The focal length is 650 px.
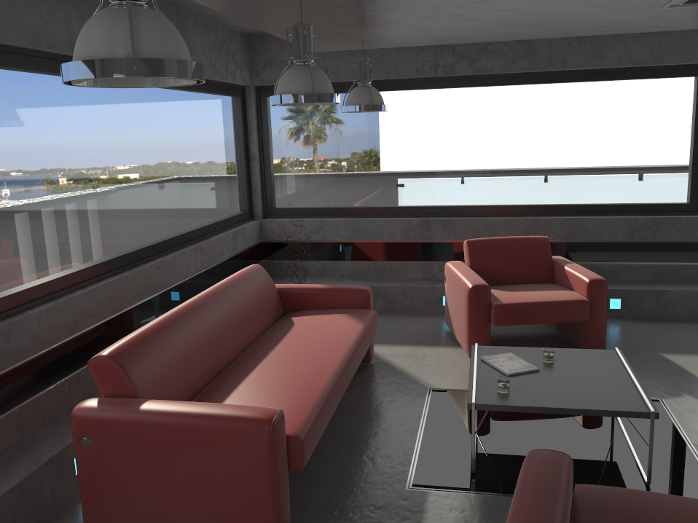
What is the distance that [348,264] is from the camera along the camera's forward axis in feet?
24.0

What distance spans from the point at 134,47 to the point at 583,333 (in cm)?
467

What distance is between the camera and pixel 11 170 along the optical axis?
3.76 m

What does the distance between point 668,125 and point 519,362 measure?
379 centimetres

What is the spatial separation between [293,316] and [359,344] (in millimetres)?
899

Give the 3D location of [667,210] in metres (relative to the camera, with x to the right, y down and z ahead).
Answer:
(3.29, -0.53, 6.62)

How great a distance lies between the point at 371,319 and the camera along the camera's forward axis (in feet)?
16.3

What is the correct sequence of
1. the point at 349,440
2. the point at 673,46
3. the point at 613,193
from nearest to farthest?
1. the point at 349,440
2. the point at 673,46
3. the point at 613,193

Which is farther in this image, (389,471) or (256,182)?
(256,182)

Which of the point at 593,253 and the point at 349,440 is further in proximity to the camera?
the point at 593,253

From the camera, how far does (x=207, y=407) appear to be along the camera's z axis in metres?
3.04

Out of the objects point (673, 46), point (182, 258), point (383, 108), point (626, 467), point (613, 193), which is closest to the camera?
point (626, 467)

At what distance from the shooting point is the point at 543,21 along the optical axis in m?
4.54

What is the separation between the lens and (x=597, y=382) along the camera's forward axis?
379 cm

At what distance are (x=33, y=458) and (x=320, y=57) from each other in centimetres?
493

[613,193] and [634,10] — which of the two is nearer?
[634,10]

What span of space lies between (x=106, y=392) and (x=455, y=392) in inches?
99.9

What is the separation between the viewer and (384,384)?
4993 millimetres

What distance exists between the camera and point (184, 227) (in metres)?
5.90

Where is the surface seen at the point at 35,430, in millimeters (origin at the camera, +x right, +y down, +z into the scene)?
(-1803, 970, 3742)

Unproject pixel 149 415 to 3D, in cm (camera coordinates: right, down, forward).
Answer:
(-93, 72, 303)

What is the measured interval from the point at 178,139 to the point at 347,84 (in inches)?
84.5

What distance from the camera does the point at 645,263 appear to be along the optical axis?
6648mm
